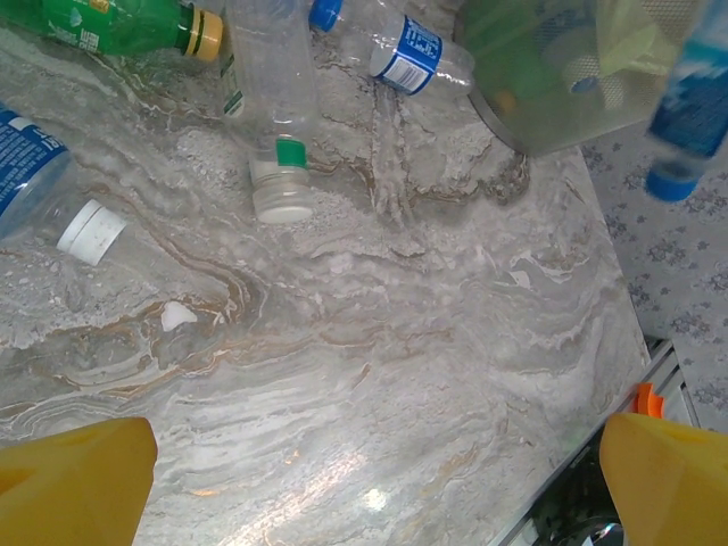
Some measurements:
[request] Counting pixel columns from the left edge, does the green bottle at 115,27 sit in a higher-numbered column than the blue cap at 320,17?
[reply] no
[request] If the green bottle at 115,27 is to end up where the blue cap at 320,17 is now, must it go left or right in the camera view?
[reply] right
